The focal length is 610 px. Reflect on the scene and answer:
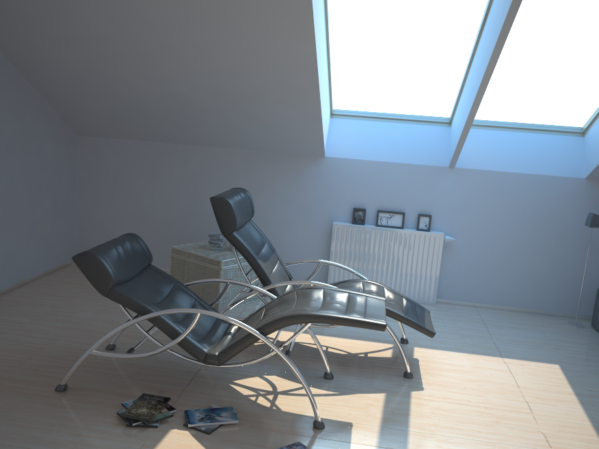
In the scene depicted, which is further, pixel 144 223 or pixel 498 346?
pixel 144 223

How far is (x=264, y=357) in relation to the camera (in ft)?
12.5

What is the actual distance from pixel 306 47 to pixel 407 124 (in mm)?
2274

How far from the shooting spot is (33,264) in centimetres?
631

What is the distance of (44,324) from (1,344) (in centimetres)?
51

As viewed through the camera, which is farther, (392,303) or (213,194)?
(213,194)

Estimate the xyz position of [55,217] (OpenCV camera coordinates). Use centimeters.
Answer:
(-271, -8, 669)

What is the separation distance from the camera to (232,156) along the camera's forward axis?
268 inches

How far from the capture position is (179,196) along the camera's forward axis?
22.8ft

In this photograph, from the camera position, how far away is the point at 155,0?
14.7 ft

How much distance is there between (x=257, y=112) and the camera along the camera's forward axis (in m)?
5.92

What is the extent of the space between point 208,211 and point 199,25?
2644 millimetres

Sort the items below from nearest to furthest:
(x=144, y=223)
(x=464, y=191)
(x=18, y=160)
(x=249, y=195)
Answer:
1. (x=249, y=195)
2. (x=18, y=160)
3. (x=464, y=191)
4. (x=144, y=223)

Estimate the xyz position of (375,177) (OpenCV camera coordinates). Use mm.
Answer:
(823, -514, 6645)

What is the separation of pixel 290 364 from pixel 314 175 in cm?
333

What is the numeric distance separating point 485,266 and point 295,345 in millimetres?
2627

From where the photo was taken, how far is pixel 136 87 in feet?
18.8

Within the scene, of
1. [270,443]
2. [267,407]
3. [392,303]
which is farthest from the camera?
[392,303]

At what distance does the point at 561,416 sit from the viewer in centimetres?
420

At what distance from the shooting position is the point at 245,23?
461 cm

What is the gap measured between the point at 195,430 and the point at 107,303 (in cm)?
256

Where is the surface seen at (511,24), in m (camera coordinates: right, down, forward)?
(1.47, -1.38, 4.25)

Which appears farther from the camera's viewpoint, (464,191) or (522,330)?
(464,191)
